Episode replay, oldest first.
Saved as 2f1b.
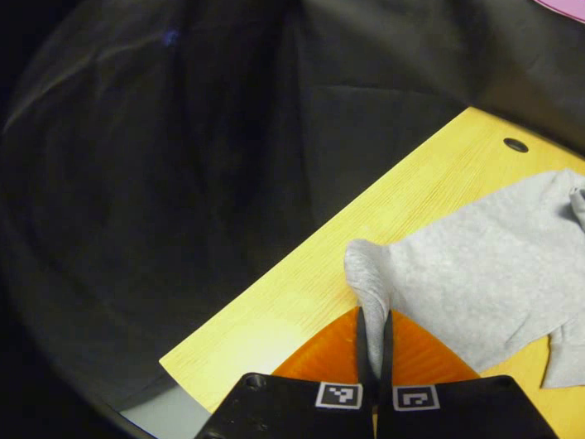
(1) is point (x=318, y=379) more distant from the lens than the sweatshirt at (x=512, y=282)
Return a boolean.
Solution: false
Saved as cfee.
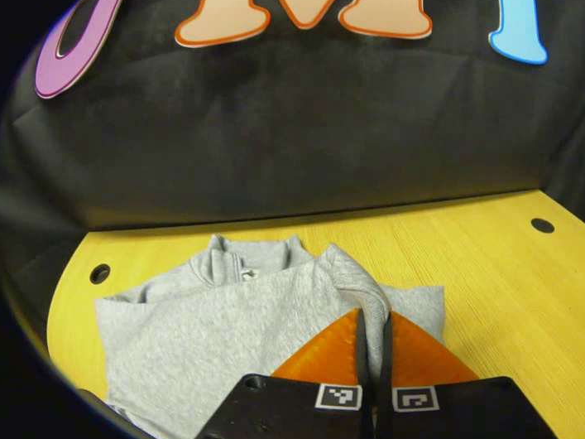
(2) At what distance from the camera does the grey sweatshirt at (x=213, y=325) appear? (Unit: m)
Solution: 0.264
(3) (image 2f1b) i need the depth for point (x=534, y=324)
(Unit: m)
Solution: 0.137
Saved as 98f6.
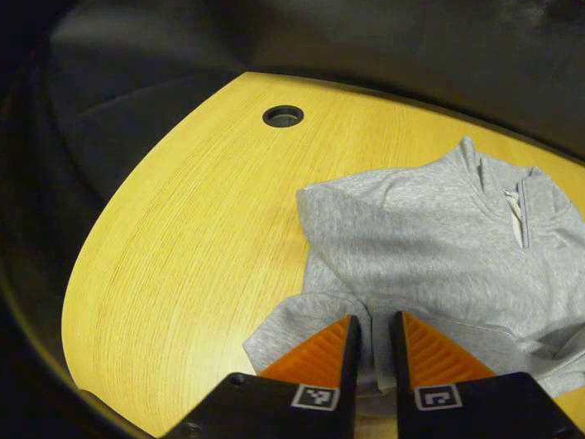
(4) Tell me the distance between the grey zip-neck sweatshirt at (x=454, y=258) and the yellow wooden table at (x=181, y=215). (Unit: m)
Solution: 0.243
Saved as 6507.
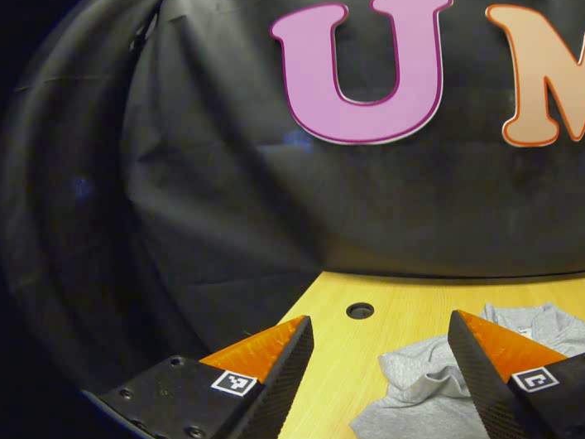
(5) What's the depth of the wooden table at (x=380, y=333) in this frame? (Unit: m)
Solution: 0.394
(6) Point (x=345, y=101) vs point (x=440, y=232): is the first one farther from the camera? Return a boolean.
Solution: false
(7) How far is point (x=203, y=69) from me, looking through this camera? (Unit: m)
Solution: 0.398
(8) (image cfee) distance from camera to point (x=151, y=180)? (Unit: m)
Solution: 0.389
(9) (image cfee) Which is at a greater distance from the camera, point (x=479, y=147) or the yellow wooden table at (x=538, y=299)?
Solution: point (x=479, y=147)
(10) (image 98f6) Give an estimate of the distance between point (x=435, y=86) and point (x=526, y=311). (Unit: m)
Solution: 0.358
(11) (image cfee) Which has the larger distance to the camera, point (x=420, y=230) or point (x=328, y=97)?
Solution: point (x=420, y=230)
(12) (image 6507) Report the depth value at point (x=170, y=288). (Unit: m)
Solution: 0.602
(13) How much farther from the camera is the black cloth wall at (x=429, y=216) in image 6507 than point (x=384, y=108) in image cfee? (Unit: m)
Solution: 0.067
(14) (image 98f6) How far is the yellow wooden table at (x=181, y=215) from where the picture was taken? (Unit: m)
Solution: 0.245
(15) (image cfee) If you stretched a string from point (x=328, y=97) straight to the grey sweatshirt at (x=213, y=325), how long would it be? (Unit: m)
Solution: 0.350
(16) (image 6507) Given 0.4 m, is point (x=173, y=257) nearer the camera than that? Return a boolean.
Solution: false
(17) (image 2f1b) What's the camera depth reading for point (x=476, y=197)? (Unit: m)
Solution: 0.268
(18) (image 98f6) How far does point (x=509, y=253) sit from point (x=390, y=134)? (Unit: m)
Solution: 0.214
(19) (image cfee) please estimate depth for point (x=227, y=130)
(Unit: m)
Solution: 0.362
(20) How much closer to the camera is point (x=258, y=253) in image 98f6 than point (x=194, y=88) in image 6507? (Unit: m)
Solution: 0.200
